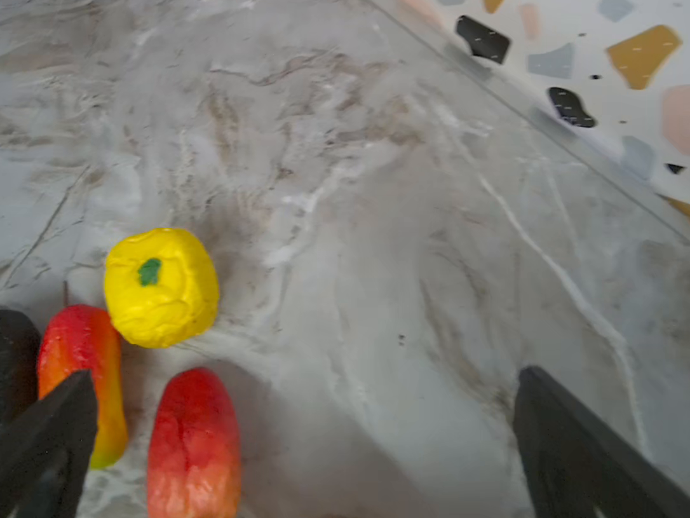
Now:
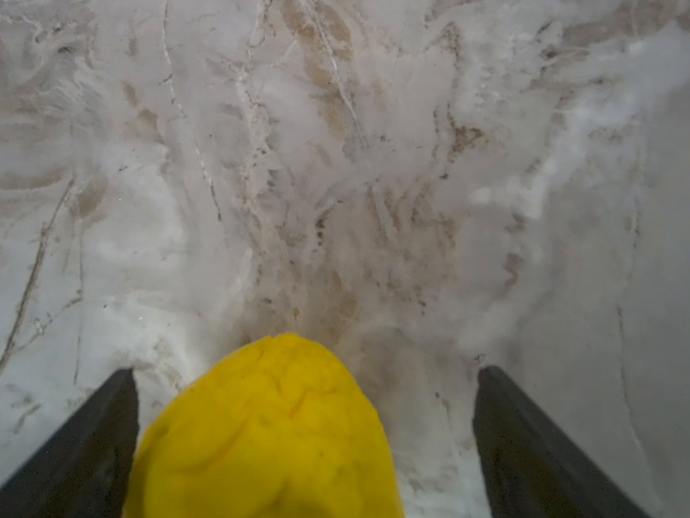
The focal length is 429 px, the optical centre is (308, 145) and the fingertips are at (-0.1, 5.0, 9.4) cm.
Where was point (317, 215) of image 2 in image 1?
[207, 198]
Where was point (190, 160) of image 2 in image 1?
[150, 165]
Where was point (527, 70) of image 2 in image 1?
[318, 148]
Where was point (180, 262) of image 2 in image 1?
[136, 210]
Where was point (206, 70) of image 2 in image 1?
[166, 126]
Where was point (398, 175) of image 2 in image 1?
[250, 185]
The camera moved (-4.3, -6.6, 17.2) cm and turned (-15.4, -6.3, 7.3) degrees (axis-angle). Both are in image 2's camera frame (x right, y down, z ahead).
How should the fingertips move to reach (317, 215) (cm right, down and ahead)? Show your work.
Same point in image 1: (207, 198)
Lens distortion: small
Without the rotation = (207, 198) rotated by (15.4, 6.3, -7.3) degrees = (256, 92)
Shift in y = 92 − 215 = -123 px
Pixels from centre = 92 − 145 = -53 px
Depth = (focal length × move down − pixels from centre × move ahead) / shift = (429 × (-6.6) − (-53) × 17.2) / (-123) = (-2831.4 − (-911.6)) / (-123) = -1919.8 / (-123) = 15.6 cm
Right of the camera = (x − centre x) × depth / focal length = (317 − 308) × 15.6 / 429 = 0.3 cm
Down from the camera = (y − centre y) × depth / focal length = (215 − 145) × 15.6 / 429 = 2.5 cm
From the fingertips = (right, down, depth) − fingertips = (0.3, 2.5, 15.6) − (-0.1, 5.0, 9.4) = (0.4, -2.5, 6.2) cm
Is that point where the fingertips would close? no
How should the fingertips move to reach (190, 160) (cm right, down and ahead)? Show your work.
Same point in image 1: (150, 165)
Lens distortion: small
Without the rotation = (150, 165) rotated by (15.4, 6.3, -7.3) degrees = (196, 67)
Shift in y = 67 − 160 = -93 px
Pixels from centre = 67 − 145 = -78 px
Depth = (focal length × move down − pixels from centre × move ahead) / shift = (429 × (-6.6) − (-78) × 17.2) / (-93) = (-2831.4 − (-1341.6)) / (-93) = -1489.8 / (-93) = 16.0 cm
Right of the camera = (x − centre x) × depth / focal length = (190 − 308) × 16.0 / 429 = -4.4 cm
Down from the camera = (y − centre y) × depth / focal length = (160 − 145) × 16.0 / 429 = 0.6 cm
From the fingertips = (right, down, depth) − fingertips = (-4.4, 0.6, 16.0) − (-0.1, 5.0, 9.4) = (-4.3, -4.4, 6.6) cm
Is that point where the fingertips would close? no
